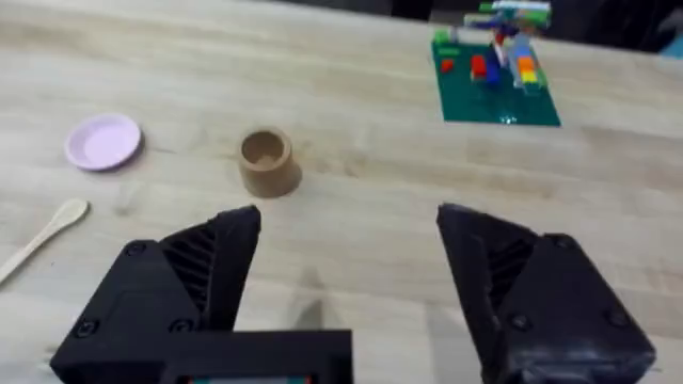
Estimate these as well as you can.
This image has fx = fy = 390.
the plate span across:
8.2 cm.
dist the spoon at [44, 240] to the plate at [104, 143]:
12.2 cm.
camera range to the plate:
45.1 cm.
